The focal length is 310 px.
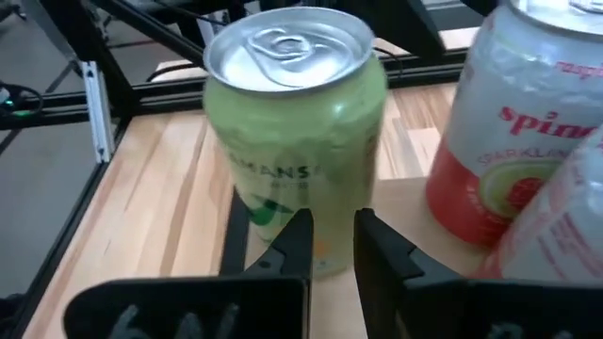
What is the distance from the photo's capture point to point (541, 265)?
0.089m

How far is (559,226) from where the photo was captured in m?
0.081

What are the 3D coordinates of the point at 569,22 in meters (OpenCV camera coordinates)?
(0.086, -0.048, 0.098)

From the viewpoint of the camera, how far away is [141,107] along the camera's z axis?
53.2 cm

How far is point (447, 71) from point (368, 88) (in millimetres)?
465

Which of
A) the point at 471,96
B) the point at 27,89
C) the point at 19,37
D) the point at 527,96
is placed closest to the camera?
the point at 527,96

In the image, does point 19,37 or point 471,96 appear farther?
point 19,37

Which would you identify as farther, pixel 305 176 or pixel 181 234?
pixel 181 234

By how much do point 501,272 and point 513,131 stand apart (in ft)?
0.173

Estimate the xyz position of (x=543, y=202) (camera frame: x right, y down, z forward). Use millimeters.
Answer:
(72, 9, 90)

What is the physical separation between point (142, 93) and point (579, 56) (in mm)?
601

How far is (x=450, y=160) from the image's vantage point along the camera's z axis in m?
0.153

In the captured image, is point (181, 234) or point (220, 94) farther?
point (181, 234)

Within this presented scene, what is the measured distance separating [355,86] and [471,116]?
54mm

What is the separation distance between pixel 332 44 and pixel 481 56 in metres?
0.059

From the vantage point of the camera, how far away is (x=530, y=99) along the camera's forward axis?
10.5 cm

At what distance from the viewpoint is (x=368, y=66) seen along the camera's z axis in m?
0.122

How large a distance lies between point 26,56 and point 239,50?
10.499 feet

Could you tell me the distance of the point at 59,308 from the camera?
332 mm

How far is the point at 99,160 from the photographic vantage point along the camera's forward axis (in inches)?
18.42

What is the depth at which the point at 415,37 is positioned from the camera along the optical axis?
0.606 ft

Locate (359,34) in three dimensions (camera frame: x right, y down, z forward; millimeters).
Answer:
(23, -57, 127)

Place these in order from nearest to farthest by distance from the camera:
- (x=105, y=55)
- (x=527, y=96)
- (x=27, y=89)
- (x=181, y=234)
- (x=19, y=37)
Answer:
(x=527, y=96) < (x=181, y=234) < (x=105, y=55) < (x=27, y=89) < (x=19, y=37)
